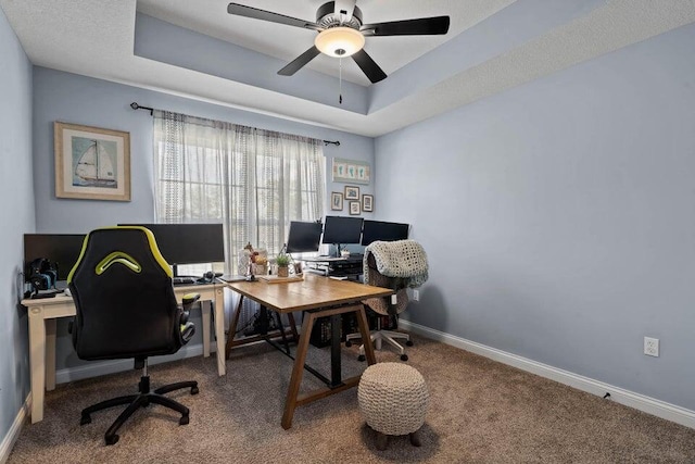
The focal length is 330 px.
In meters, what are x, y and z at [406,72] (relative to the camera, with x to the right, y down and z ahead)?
(0.56, -1.51, 3.17)

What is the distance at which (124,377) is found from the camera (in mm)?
2713

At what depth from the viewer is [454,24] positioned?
8.38 ft

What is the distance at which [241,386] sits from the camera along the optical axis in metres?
2.53

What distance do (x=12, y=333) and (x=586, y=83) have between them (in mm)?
4132

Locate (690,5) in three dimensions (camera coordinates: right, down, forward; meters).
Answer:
(1.93, -1.27, 1.88)

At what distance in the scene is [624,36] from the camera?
2.18 meters

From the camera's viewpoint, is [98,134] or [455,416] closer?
[455,416]

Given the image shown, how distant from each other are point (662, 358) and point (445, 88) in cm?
253

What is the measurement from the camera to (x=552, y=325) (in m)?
2.71

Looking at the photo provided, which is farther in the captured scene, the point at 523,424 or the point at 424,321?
the point at 424,321

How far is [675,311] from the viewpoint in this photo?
6.95 ft

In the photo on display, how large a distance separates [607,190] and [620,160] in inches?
8.6

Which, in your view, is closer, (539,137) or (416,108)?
(539,137)

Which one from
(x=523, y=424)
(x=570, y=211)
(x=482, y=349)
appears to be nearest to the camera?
(x=523, y=424)

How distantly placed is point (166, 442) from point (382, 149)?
372cm

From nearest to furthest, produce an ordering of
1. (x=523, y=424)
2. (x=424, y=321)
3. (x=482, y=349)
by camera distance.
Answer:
(x=523, y=424)
(x=482, y=349)
(x=424, y=321)

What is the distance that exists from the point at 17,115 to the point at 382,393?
280 cm

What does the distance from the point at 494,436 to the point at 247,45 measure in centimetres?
340

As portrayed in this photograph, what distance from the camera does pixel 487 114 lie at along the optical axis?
10.5ft

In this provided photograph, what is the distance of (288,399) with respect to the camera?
2035 mm

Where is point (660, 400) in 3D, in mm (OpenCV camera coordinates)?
(2019, 1085, 2156)

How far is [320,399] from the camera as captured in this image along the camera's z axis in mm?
2281
